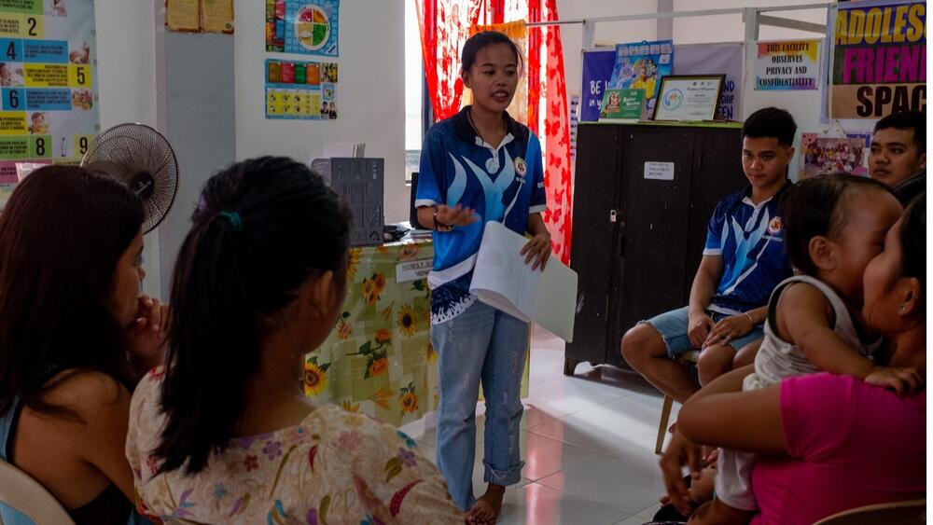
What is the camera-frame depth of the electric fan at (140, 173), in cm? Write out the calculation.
Edge pixels: (96, 136), (168, 213)
Real span across the line of sight ≈ 30.8 cm
Span in the image = √((168 − 96)² + (213 − 136)²) = 105 px
Focal length ≈ 890 px
Distance from the camera = focal length × real span / span in the image = 890 × 30.8 / 105 = 261.1 cm
